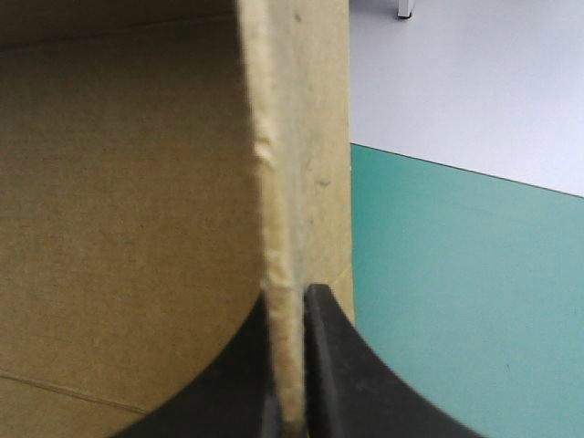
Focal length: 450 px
Q1. Which one is less deep in the scene, the teal-green cover near (456, 292) or pixel (483, 410)?
A1. pixel (483, 410)

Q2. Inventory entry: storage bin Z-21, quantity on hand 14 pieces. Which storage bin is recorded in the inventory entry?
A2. The recorded storage bin is Z-21.

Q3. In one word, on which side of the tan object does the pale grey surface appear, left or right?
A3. Right

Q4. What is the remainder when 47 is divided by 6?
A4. The remainder is 5

Q5. Measure pixel (483, 410) to the teal-green cover near (456, 292), straight line. I need it in centimeters. Digits only.
A5. 11.2

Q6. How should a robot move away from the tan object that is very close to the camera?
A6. It should back away slowly to avoid scraping or knocking the object.

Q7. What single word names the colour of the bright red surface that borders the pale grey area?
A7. Teal

